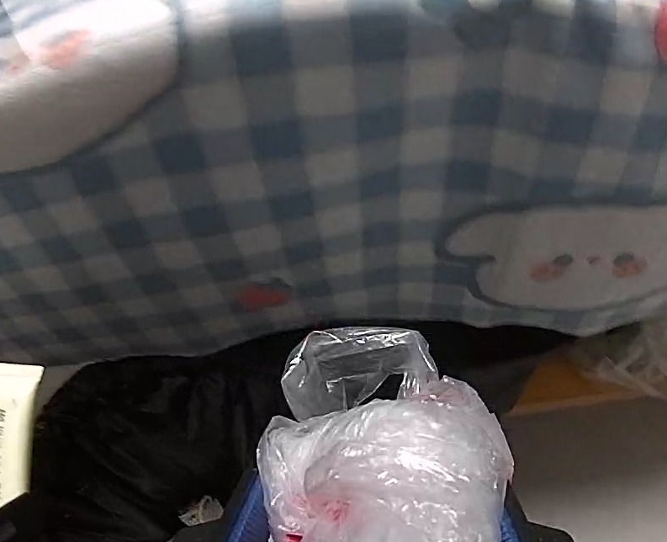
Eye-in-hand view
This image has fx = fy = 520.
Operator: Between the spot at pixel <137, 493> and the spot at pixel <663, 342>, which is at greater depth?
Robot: The spot at pixel <137, 493>
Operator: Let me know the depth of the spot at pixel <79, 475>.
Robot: 29.9 cm
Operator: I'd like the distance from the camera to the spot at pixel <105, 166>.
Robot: 14.7 cm
